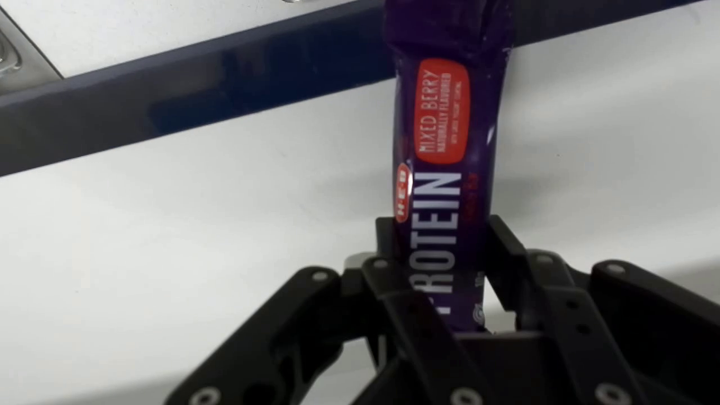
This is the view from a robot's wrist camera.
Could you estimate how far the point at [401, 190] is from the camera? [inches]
5.7 in
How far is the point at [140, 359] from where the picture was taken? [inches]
12.3 in
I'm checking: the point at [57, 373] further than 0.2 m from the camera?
Yes
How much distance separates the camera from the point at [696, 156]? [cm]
21.7 cm
